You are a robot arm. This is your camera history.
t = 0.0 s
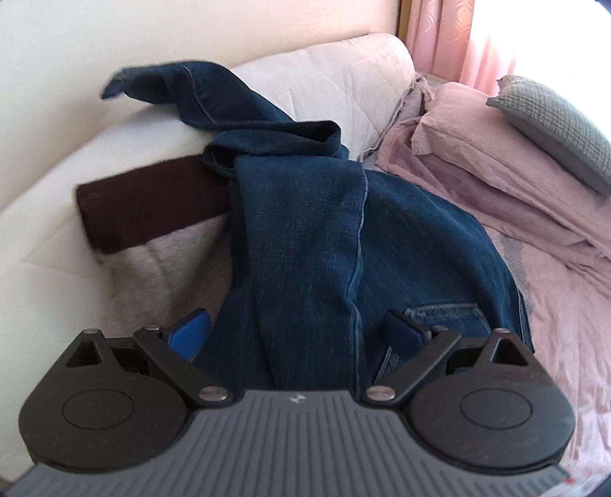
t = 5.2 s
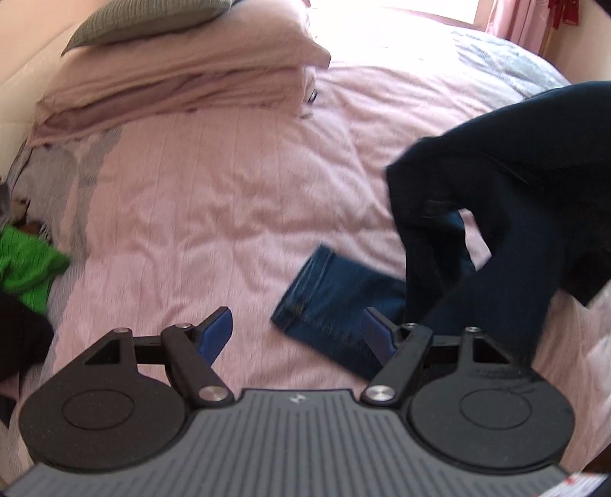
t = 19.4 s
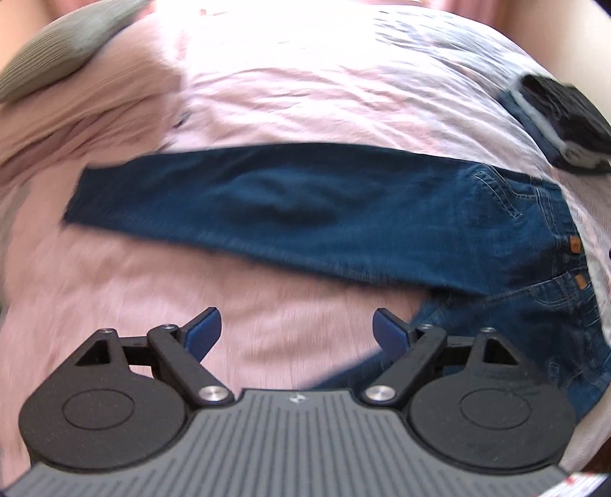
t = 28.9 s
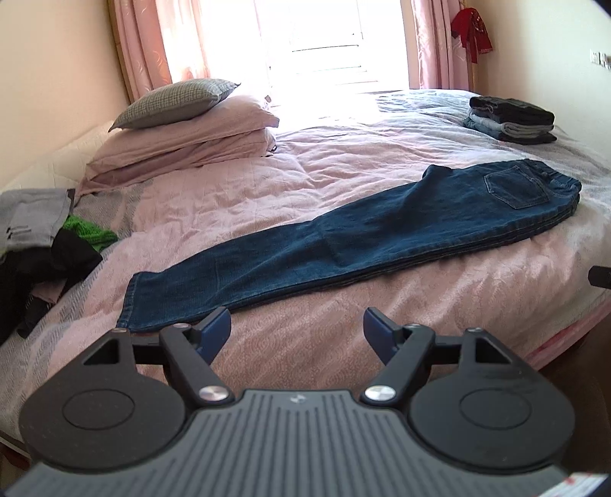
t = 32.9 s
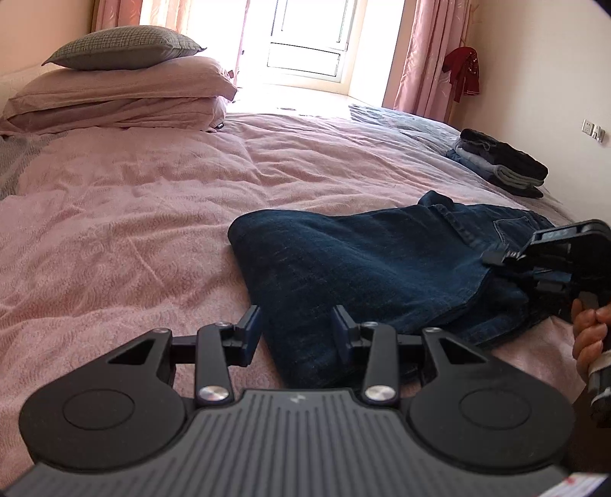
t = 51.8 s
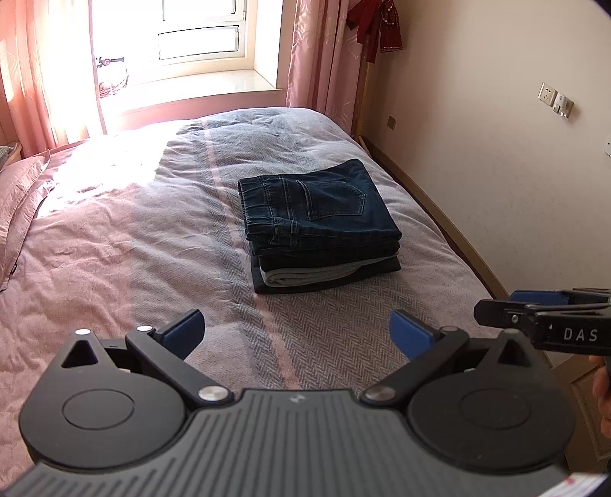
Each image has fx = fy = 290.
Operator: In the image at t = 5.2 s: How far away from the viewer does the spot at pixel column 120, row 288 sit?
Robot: 34.8 centimetres.
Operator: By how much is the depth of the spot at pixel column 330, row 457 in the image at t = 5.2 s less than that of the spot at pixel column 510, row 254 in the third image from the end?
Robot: 30.0 centimetres.
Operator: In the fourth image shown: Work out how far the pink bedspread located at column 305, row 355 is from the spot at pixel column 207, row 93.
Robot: 89.7 centimetres.
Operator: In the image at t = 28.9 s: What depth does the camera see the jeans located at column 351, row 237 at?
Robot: 41.7 centimetres.
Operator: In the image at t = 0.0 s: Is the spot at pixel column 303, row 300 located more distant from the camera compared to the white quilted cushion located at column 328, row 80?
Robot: No.
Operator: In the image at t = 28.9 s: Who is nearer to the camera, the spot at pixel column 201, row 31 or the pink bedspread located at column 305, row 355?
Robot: The pink bedspread located at column 305, row 355.
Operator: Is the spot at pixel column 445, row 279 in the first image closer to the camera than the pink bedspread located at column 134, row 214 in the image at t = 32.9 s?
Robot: Yes.
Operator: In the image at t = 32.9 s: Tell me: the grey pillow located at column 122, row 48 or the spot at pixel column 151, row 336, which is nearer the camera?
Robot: The spot at pixel column 151, row 336.
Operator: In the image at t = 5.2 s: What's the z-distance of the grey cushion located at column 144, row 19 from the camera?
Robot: 39.9 centimetres.
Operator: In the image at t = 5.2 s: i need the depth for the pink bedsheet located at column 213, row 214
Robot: 40.9 centimetres.
